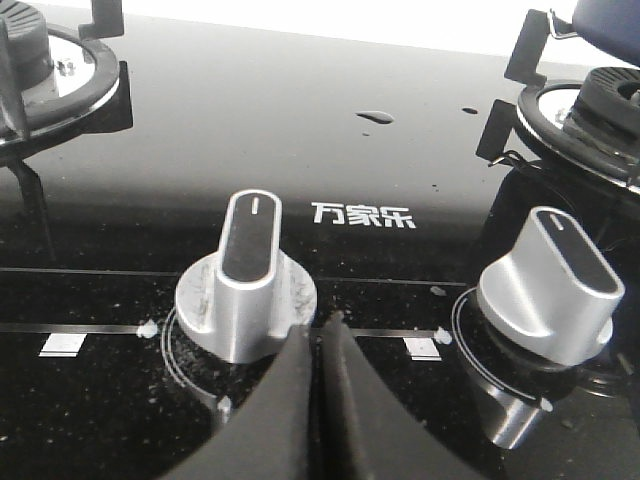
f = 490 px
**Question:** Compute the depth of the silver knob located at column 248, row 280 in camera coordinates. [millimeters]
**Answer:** 123

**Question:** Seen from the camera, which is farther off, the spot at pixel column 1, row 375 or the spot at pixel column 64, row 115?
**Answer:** spot at pixel column 64, row 115

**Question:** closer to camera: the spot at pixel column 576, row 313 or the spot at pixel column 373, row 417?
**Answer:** spot at pixel column 373, row 417

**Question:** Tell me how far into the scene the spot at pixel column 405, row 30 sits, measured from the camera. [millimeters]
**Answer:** 534

